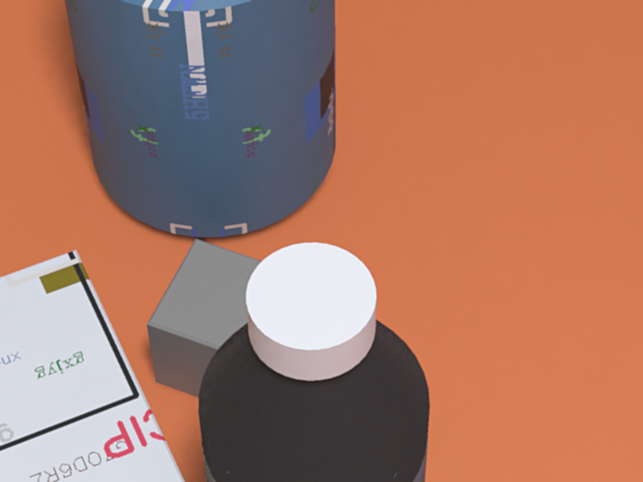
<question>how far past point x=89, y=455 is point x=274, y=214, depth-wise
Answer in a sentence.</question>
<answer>My estimate is 0.105 m.</answer>
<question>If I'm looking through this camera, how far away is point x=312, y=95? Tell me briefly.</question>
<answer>About 0.591 m from the camera.</answer>
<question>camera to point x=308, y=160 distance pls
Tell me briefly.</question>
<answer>Roughly 0.614 m.</answer>
